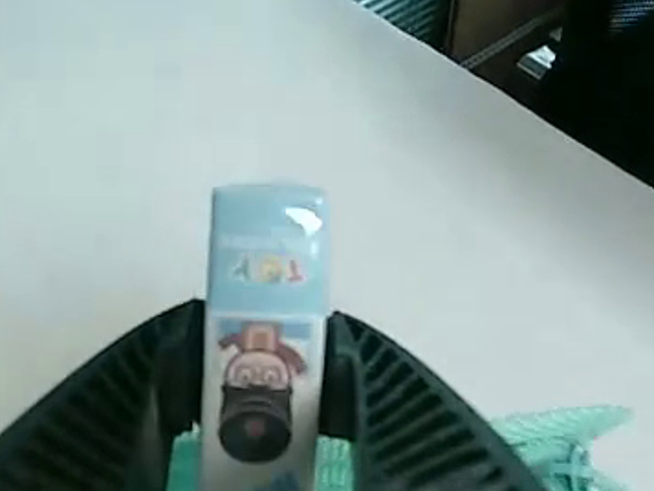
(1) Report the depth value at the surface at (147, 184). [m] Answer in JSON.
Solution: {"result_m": 0.453}
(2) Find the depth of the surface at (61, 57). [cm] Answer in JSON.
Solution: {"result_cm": 51.2}
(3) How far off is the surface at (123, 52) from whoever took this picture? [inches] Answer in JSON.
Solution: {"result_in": 20.6}
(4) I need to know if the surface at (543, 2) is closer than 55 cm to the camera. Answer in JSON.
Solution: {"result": false}
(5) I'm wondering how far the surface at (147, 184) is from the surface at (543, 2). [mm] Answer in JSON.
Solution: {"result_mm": 1058}
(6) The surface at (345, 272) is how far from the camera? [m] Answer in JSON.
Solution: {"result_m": 0.430}
